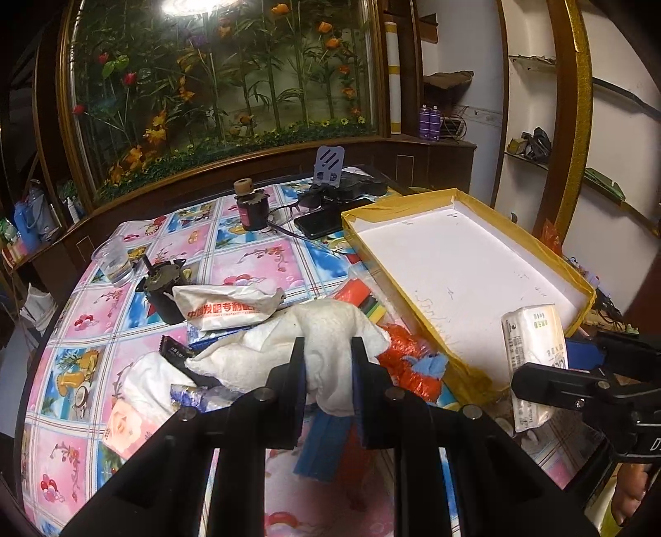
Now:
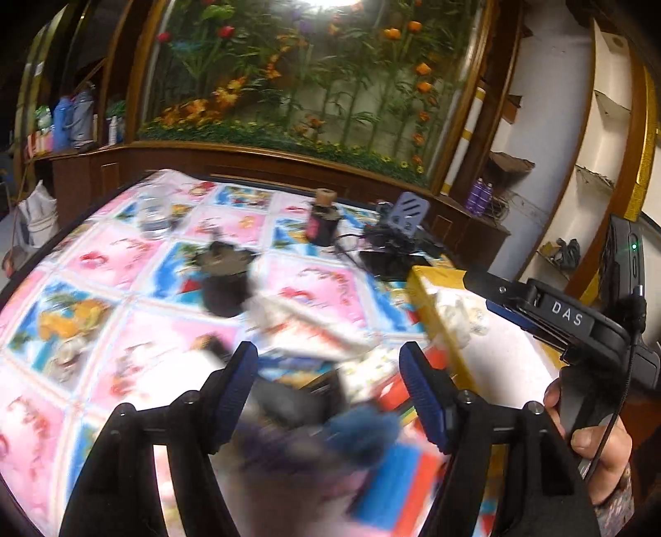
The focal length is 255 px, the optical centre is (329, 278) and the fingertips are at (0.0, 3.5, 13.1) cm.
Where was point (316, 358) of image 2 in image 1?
[241, 327]
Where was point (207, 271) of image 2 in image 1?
[148, 290]
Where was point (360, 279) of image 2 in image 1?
[296, 244]
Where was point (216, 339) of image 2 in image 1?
[165, 339]
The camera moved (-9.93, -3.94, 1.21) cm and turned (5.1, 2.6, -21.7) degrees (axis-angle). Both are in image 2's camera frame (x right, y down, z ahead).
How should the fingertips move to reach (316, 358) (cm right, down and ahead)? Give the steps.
In image 1: (241, 327)
Lens distortion: small
Without the rotation = (241, 327) rotated by (-5.1, -2.6, 21.7) degrees = (210, 312)
Disparity in x = 210 − 316 = -106 px
Pixels from centre = 210 − 329 = -119 px
Depth = (focal length × move right − pixels from centre × move ahead) ÷ disparity = (255 × (-9.93) − (-119) × 1.21) ÷ (-106) = (-2532.15 − (-143.99)) ÷ (-106) = -2388.16 ÷ (-106) = 22.5 cm
Right of the camera ≈ -1.2 cm
Down from the camera ≈ 7.4 cm
Offset = (right, down, depth) − fingertips = (-1.2, 7.4, 22.5) − (0.0, 3.5, 13.1) = (-1.2, 3.9, 9.4) cm
Between the fingers? no
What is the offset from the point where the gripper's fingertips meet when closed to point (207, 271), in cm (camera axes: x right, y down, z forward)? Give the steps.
In image 1: (148, 290)
Lens distortion: too large to triangulate
Depth by eye ≈ 22.3 cm
Right of the camera ≈ -11.6 cm
Down from the camera ≈ -0.6 cm
Offset = (right, down, depth) − fingertips = (-11.6, -0.6, 22.3) − (0.0, 3.5, 13.1) = (-11.6, -4.1, 9.2) cm
Between the fingers? no
